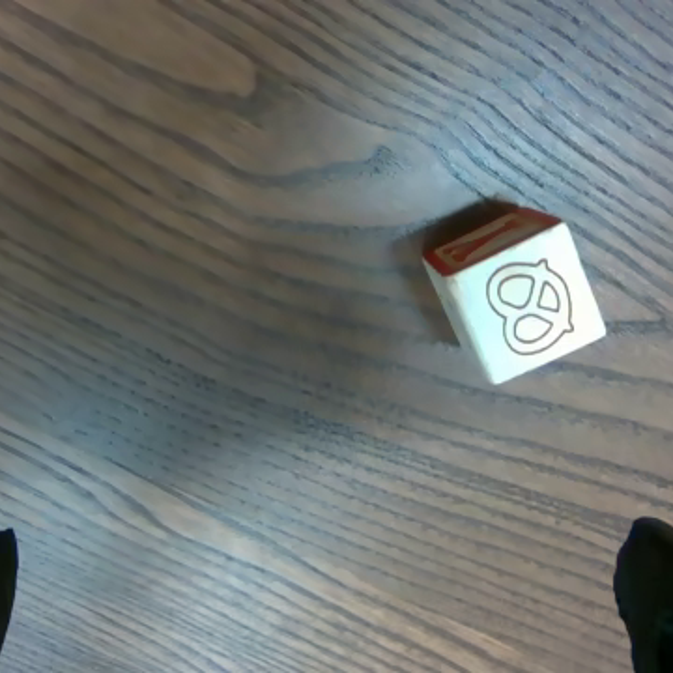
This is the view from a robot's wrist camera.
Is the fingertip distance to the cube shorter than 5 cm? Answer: Nope.
